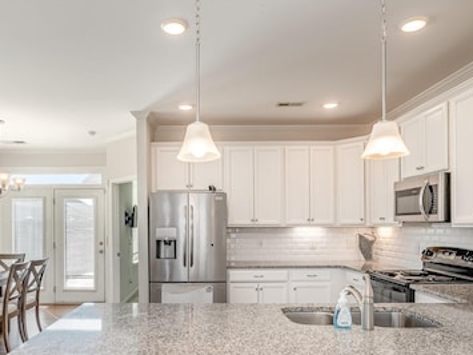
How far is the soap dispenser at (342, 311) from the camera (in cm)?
166.7
